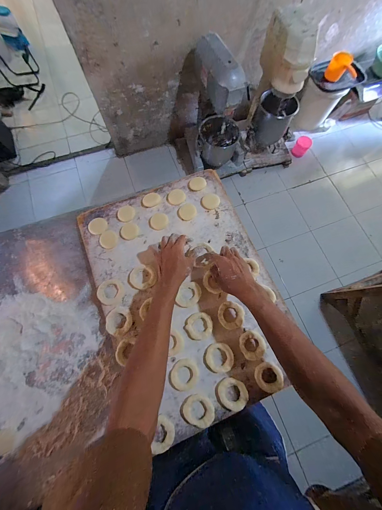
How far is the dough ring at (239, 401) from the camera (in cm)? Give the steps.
Edges: (232, 377), (232, 412)
True size ≈ 7.5 cm
Size in pixels = 412 - 377 = 35 px
Focal length ≈ 200 px
Depth = focal length * true size / size in pixels = 200 * 7.5 / 35 = 42.9 cm
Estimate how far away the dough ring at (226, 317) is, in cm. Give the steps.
Edges: (230, 301), (230, 330)
True size ≈ 6.9 cm
Size in pixels = 330 - 301 = 29 px
Depth = focal length * true size / size in pixels = 200 * 6.9 / 29 = 47.6 cm
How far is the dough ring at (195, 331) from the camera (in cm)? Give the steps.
Edges: (184, 327), (212, 327)
True size ≈ 6.8 cm
Size in pixels = 212 - 184 = 28 px
Depth = focal length * true size / size in pixels = 200 * 6.8 / 28 = 48.6 cm
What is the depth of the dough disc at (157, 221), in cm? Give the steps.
Edges: (149, 222), (168, 222)
True size ≈ 5.4 cm
Size in pixels = 168 - 149 = 19 px
Depth = focal length * true size / size in pixels = 200 * 5.4 / 19 = 56.8 cm
